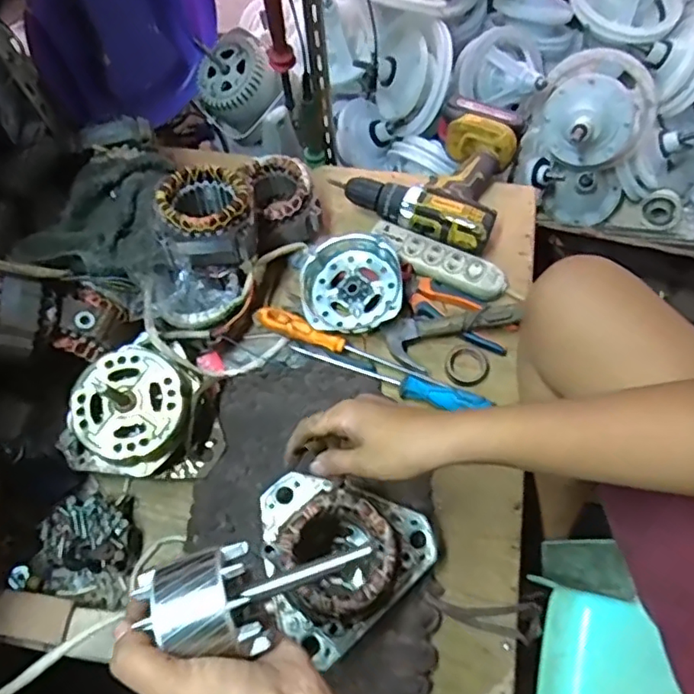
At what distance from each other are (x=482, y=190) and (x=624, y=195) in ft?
1.043

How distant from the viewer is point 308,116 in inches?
32.11

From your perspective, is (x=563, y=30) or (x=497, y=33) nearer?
(x=497, y=33)

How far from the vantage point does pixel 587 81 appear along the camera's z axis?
0.817 metres

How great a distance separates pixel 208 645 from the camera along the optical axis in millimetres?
317

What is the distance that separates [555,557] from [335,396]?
329 millimetres

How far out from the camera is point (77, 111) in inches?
30.72

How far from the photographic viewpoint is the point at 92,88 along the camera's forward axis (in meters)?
0.783

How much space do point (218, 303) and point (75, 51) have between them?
0.392 m

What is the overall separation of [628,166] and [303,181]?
54.1 cm

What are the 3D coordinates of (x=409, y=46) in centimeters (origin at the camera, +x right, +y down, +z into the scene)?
(9.0, -43.3, 83.8)

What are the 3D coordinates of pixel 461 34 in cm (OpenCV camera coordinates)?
(19.1, -51.9, 96.7)

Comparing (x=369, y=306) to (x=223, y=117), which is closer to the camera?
(x=369, y=306)

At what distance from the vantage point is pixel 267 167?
74.1 cm

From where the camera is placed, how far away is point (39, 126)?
0.754m

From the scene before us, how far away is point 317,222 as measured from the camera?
2.414 ft

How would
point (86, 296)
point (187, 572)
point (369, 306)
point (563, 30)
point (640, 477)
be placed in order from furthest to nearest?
1. point (563, 30)
2. point (369, 306)
3. point (86, 296)
4. point (640, 477)
5. point (187, 572)

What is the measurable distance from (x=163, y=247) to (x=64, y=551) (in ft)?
1.063

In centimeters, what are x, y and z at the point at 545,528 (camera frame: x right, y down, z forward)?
(25.6, 23.4, 75.0)

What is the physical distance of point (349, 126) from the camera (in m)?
0.891

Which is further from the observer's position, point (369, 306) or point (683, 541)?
point (369, 306)

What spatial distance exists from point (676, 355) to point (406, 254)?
0.332 meters

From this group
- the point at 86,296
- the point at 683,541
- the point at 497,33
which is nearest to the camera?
the point at 683,541
